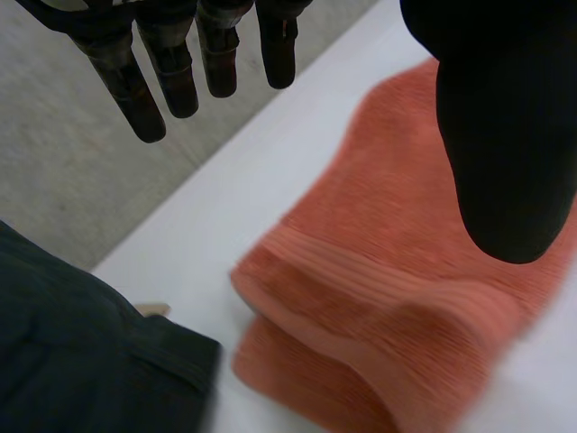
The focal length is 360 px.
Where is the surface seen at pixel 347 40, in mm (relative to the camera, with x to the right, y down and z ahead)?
(121, -372, 730)

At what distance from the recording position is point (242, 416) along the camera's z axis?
214 mm

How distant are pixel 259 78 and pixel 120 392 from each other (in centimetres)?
62.2

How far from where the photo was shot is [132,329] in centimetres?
22.9

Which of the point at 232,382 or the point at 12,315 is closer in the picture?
the point at 12,315

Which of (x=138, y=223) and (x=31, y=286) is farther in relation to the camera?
(x=138, y=223)

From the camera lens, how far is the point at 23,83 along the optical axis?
1.572 ft

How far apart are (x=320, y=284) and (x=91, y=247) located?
46.1 cm

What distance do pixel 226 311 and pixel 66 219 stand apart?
384 millimetres

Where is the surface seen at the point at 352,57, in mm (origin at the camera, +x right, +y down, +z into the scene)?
(111, -284, 617)

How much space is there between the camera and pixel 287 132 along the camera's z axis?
0.524 m

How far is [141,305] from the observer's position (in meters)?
0.351

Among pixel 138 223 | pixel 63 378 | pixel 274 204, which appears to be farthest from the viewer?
pixel 138 223

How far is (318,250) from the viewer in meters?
0.274

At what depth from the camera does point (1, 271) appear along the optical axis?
8.38 inches

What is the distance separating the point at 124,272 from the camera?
1.563 ft

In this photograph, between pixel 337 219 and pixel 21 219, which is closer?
pixel 337 219

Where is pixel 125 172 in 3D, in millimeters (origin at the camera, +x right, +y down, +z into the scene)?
(-267, -76, 575)

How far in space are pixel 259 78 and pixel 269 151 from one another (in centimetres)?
25.5

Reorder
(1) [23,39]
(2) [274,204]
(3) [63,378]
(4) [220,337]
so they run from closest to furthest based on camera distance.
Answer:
(3) [63,378], (4) [220,337], (2) [274,204], (1) [23,39]

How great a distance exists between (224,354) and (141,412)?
0.077 metres

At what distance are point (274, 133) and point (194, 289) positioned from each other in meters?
0.296

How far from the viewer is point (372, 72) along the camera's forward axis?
1.672ft
